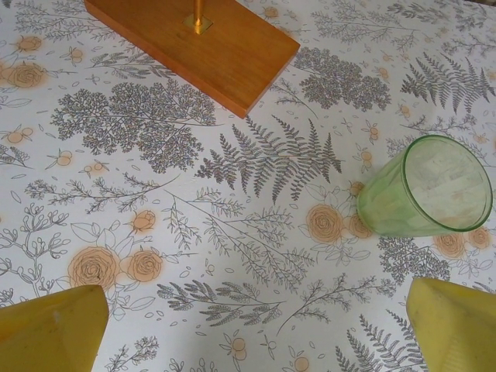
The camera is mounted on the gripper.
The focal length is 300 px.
### How far from the tips of my gripper is the wooden board at pixel [194, 46]?
30.4 cm

### How far from the tips of my gripper is the green cup at pixel [423, 186]?
26.9 cm

